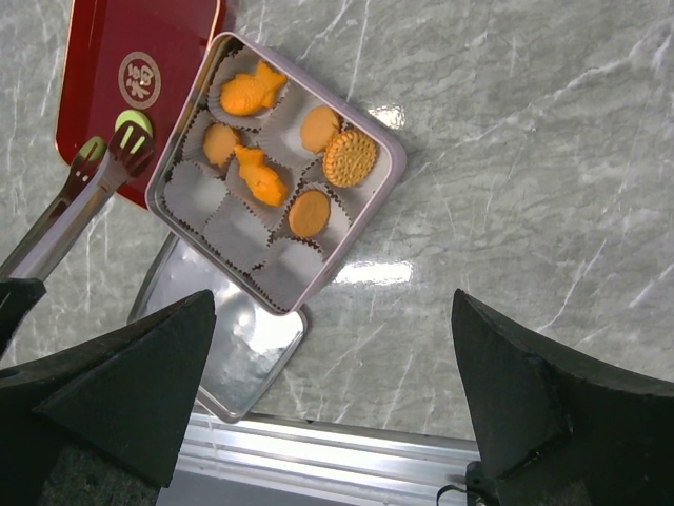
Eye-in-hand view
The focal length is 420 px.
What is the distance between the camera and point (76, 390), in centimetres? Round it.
7
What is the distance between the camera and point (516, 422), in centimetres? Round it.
9
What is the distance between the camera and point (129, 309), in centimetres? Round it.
51
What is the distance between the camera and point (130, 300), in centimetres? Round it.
51
